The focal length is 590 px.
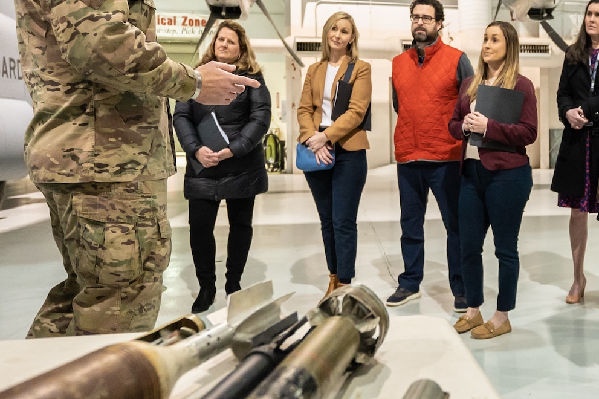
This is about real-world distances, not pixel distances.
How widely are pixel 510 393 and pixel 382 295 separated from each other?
1.21m

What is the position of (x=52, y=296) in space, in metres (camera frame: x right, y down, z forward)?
(-0.68, 0.26, 1.67)

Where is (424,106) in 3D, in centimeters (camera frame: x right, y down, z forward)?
(65, -49, 303)

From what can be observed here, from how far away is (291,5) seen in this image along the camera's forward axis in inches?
470

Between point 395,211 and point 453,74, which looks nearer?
point 453,74

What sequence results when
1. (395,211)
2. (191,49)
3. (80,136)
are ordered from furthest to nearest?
1. (191,49)
2. (395,211)
3. (80,136)

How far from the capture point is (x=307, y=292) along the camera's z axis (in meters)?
3.34

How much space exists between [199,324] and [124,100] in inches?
34.6

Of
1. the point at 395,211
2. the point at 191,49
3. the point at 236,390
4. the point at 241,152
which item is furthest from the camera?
the point at 191,49

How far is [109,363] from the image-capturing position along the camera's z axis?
55 cm

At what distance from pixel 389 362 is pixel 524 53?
40.1ft

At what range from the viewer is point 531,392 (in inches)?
82.5

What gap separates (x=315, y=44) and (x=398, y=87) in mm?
8214

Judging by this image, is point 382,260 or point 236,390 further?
point 382,260

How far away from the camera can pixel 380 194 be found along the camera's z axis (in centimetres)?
789

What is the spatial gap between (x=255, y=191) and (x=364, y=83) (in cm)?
81

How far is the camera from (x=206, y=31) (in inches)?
201

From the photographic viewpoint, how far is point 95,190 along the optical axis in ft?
4.92

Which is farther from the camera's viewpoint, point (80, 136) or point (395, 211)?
point (395, 211)

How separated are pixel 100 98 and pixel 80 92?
48 millimetres

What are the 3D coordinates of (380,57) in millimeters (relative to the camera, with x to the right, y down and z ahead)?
(1632, -2862, 11624)

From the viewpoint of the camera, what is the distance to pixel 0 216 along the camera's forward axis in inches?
252

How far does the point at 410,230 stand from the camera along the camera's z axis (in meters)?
3.10
